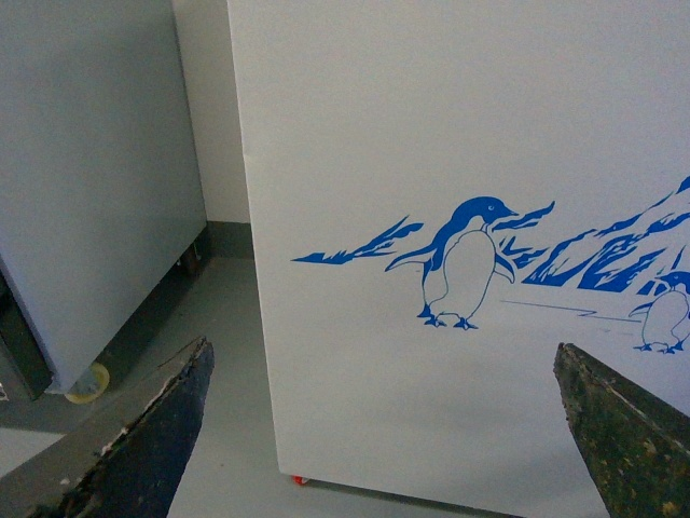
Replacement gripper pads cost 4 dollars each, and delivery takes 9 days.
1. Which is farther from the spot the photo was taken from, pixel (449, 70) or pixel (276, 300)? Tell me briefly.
Between pixel (449, 70) and pixel (276, 300), the object deeper in the scene is pixel (276, 300).
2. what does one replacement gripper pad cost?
One replacement pad costs 4 dollars.
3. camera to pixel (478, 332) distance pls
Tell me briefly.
In this image, the depth of pixel (478, 332) is roughly 38.6 cm.
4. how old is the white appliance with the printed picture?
Can't tell from the photo.
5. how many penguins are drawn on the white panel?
There are two penguins in view.
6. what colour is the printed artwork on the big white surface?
The artwork is blue.
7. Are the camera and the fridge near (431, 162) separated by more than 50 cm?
no
